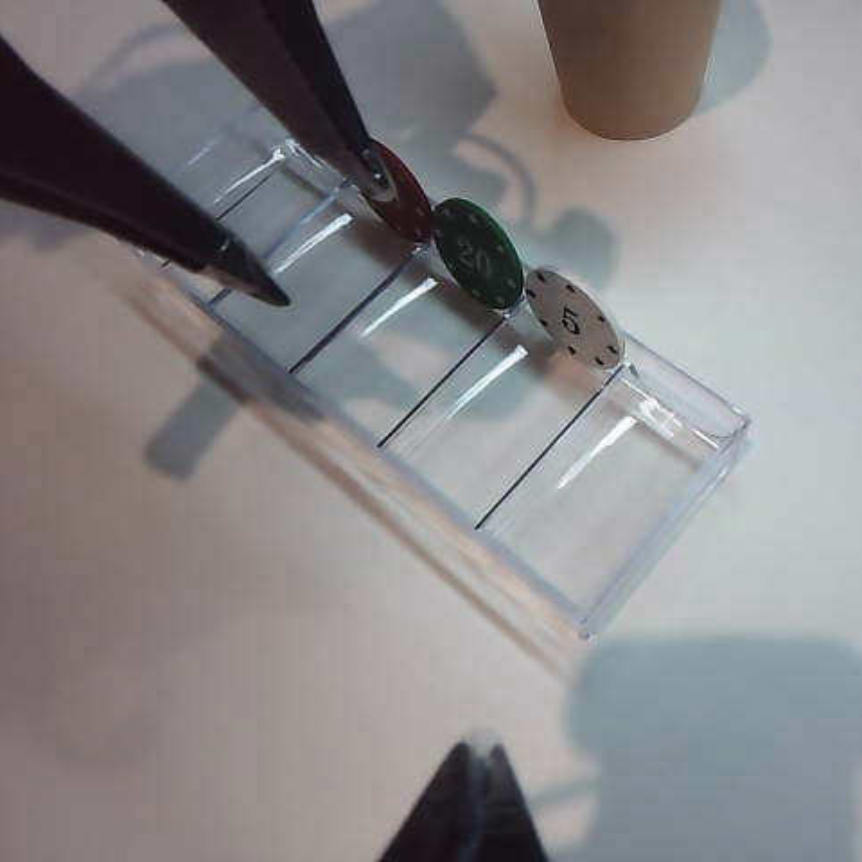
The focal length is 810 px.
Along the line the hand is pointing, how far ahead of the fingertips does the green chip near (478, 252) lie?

Roughly 18.5 centimetres ahead of the tips.

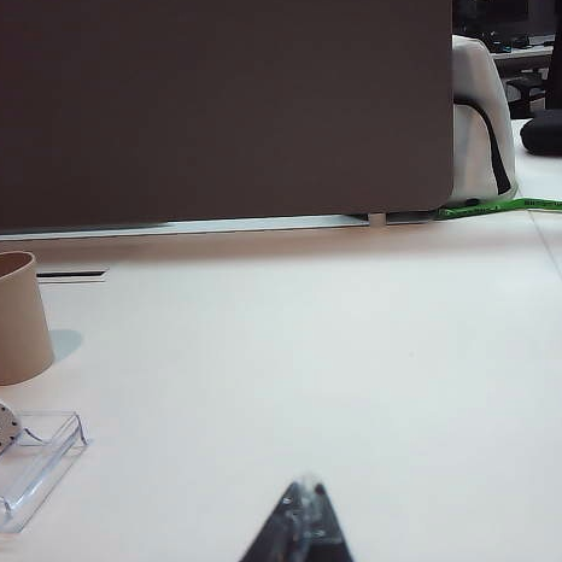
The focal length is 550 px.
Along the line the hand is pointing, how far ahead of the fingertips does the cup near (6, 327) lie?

Roughly 28.0 centimetres ahead of the tips.

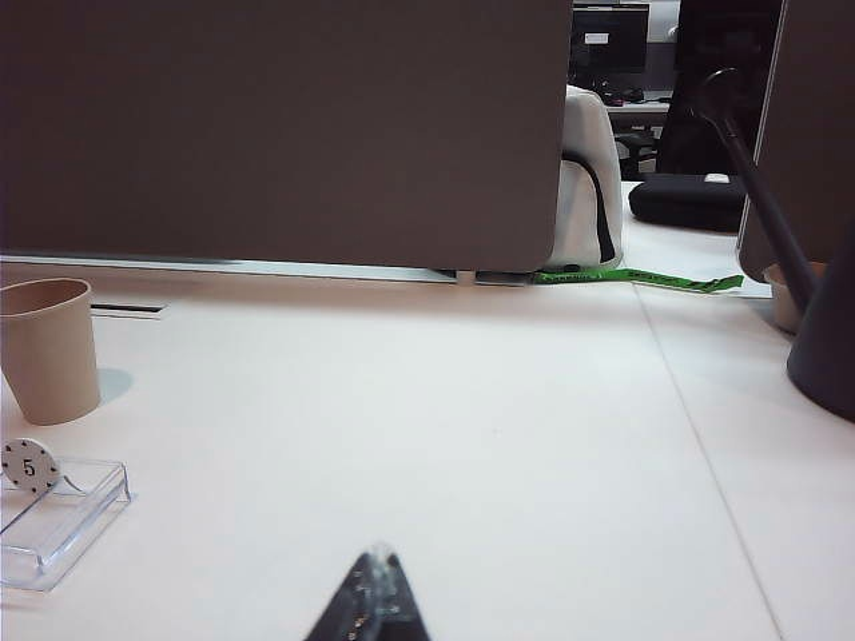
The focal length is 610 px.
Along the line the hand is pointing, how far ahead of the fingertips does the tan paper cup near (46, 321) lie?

Roughly 29.3 centimetres ahead of the tips.

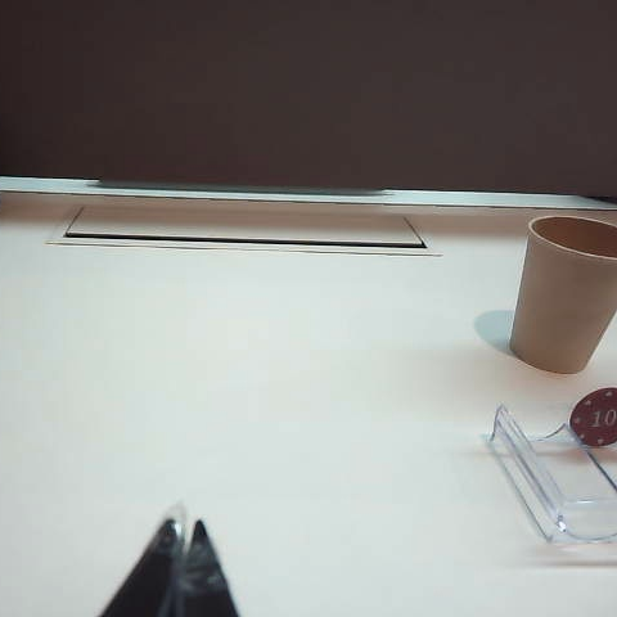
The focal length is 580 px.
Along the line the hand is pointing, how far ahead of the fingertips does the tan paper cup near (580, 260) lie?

Roughly 26.9 centimetres ahead of the tips.

